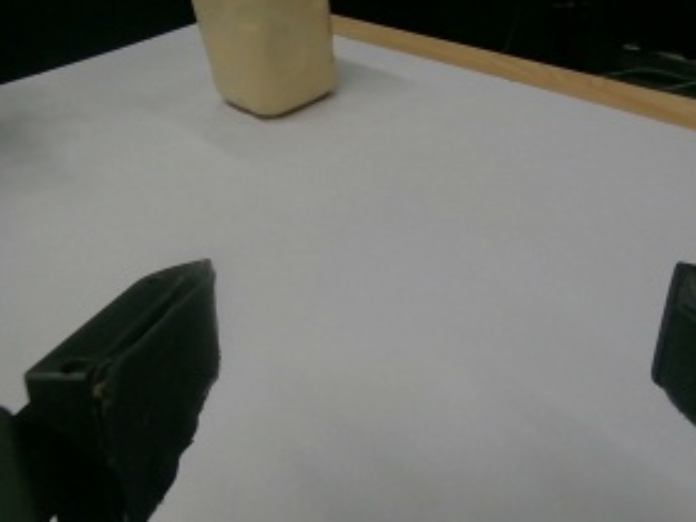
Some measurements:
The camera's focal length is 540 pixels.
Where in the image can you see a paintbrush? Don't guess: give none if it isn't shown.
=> none
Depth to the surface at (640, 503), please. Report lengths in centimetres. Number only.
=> 17.5
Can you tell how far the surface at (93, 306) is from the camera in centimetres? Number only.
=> 28.3
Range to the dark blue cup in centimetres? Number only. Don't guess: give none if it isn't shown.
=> none
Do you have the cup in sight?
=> Yes.
